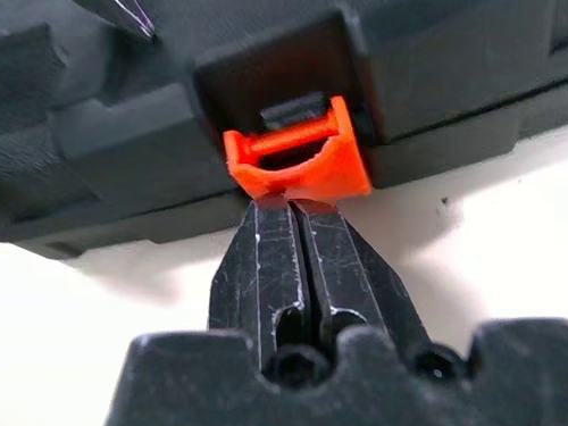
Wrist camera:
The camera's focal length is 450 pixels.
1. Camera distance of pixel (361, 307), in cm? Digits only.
6.3
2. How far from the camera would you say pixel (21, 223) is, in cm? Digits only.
14.1
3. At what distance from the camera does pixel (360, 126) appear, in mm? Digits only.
111
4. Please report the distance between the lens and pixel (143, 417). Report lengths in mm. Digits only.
44
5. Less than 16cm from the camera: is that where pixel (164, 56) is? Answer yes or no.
yes
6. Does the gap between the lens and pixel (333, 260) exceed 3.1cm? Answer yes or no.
yes
